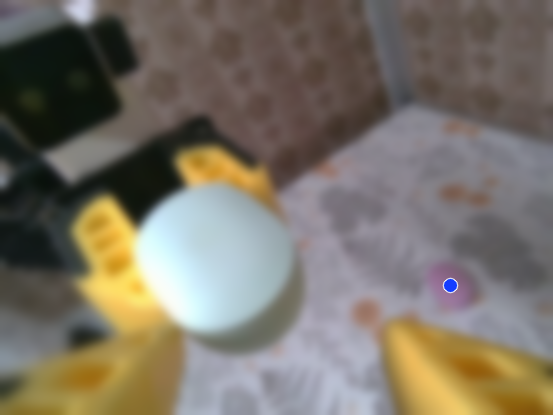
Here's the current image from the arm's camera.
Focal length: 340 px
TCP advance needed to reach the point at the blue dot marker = 24.8 cm
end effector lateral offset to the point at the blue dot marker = Right 20.3 cm
